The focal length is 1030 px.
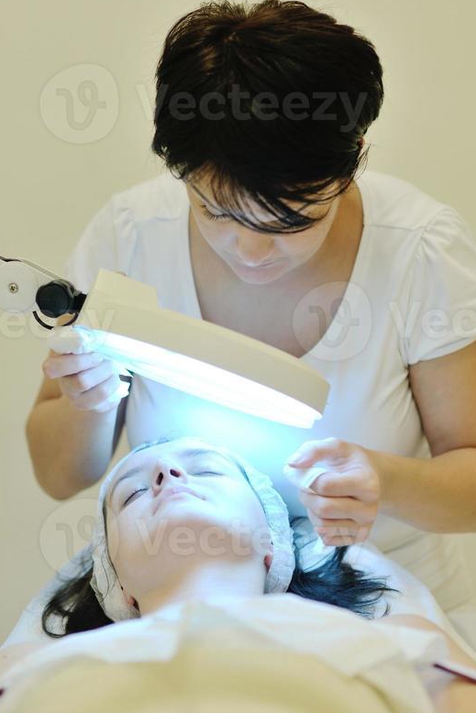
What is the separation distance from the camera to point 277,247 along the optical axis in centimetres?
121

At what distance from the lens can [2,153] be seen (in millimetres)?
2170

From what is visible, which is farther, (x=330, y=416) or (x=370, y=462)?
(x=330, y=416)

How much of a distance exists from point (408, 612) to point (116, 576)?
0.39 m

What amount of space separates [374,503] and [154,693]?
0.34 meters

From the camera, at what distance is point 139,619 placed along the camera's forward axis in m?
1.10

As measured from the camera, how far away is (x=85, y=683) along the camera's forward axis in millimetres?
1029

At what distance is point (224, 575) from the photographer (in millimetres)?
1317

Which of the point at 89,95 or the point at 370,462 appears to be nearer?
the point at 370,462

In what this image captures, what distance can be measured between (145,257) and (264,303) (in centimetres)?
19

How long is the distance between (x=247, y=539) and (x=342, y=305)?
35 cm

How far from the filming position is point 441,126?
7.09 ft

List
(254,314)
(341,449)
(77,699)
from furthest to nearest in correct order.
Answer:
(254,314)
(341,449)
(77,699)

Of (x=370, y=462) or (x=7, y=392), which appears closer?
(x=370, y=462)

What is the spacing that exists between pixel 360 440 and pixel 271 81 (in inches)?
24.0

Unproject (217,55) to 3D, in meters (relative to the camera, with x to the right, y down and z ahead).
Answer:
(-0.02, -0.32, 1.09)

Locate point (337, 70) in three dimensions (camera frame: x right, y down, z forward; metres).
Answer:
(0.11, -0.30, 1.09)

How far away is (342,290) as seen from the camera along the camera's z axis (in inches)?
57.3

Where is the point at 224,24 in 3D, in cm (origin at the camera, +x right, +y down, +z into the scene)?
(-1, -36, 111)

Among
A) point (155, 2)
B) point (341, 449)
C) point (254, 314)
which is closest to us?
point (341, 449)

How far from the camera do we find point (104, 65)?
2136mm

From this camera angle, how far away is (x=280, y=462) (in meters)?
1.53

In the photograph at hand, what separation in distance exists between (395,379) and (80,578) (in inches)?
21.6
